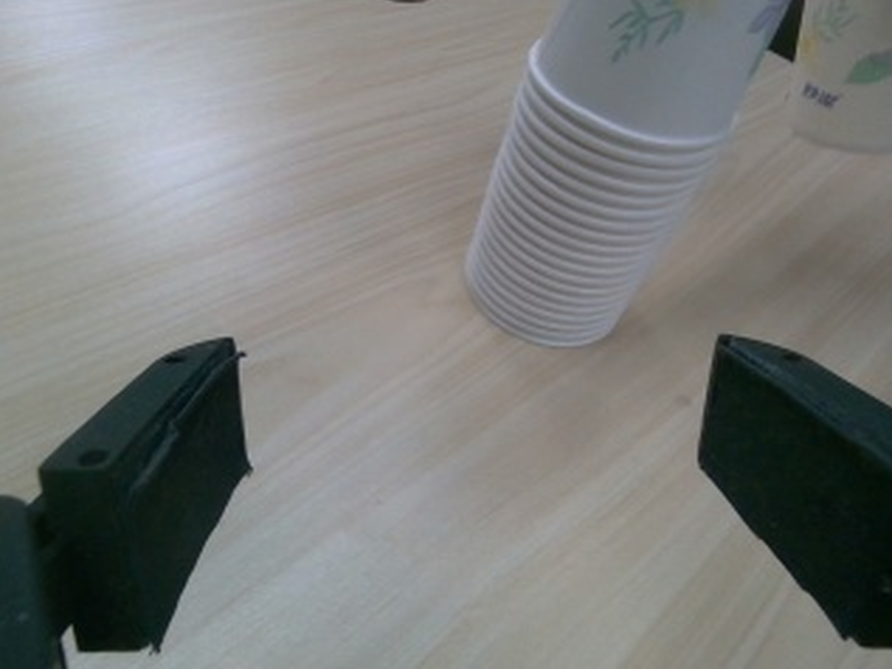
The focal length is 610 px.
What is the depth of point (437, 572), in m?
0.191
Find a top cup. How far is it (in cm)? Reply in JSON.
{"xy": [648, 57], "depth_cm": 16.9}
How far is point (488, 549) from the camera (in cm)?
19.8
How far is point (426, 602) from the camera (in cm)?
18.5
